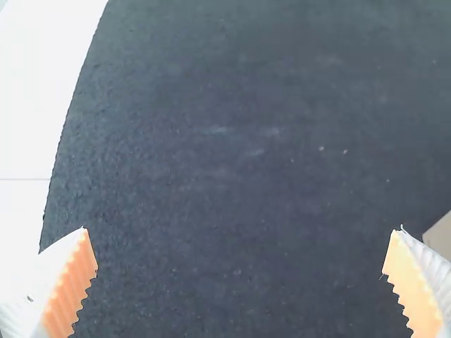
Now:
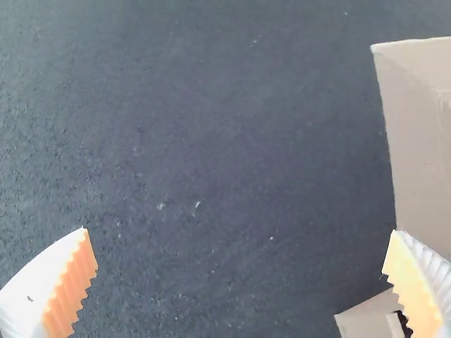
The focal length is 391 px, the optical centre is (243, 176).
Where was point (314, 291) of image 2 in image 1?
[410, 218]
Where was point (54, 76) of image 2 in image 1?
[243, 56]
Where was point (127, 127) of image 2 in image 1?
[300, 98]
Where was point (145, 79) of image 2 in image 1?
[312, 73]
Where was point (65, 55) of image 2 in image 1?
[251, 44]
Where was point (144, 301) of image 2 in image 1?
[303, 204]
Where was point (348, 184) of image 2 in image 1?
[433, 161]
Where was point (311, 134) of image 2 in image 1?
[412, 127]
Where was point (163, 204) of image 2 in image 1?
[322, 147]
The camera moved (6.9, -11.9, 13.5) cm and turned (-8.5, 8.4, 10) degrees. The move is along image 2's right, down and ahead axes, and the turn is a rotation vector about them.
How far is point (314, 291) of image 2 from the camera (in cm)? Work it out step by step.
Match in image 1: (410, 218)
Lens distortion: too large to triangulate
Estimated depth ≈ 25.9 cm
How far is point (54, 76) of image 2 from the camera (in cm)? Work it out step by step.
Match in image 1: (243, 56)
Lens distortion: too large to triangulate
Estimated depth ≈ 29.3 cm
